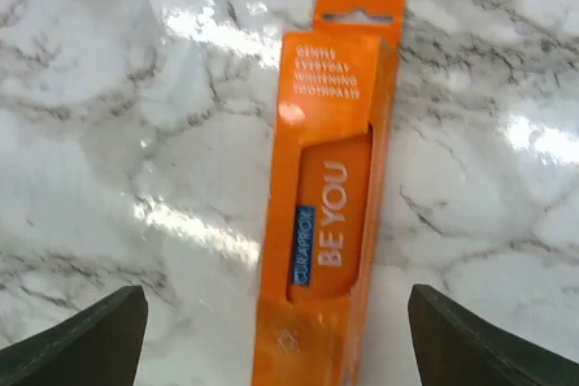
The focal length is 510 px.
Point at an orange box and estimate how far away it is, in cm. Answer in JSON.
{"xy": [339, 66], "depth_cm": 18.6}
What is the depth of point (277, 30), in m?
0.219
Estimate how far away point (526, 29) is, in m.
0.196
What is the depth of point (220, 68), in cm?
22.8
